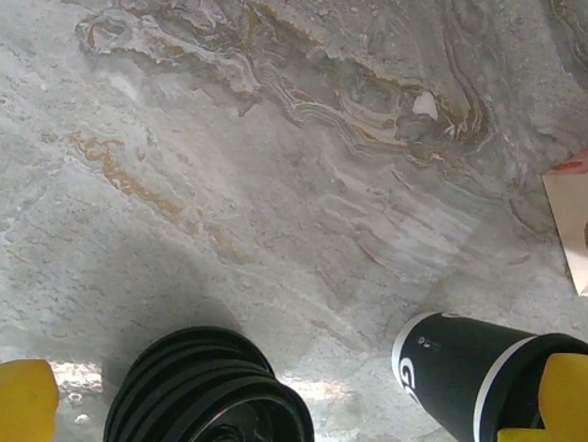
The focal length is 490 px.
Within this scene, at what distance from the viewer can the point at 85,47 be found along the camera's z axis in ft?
0.830

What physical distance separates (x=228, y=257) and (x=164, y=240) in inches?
1.57

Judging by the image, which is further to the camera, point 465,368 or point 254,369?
point 465,368

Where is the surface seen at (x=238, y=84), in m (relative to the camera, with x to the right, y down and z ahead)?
(-0.033, -0.082, 0.286)

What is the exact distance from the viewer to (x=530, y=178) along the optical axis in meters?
0.381

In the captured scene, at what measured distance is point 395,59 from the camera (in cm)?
32.5

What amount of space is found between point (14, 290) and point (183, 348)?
0.094 meters

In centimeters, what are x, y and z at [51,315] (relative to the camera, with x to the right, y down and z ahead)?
(-13.1, 5.1, 26.0)

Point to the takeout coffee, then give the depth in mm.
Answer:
(467,379), 269 mm

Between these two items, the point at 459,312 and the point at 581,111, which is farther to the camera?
the point at 581,111

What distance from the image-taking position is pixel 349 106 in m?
0.315

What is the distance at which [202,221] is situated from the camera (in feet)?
0.938

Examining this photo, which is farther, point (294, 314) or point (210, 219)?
point (294, 314)

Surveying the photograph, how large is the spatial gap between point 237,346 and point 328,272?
84mm

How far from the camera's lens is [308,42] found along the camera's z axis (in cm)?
30.1

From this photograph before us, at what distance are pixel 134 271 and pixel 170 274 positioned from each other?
20 mm

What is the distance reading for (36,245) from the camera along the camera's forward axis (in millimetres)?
254

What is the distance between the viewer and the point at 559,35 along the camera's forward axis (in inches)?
14.93
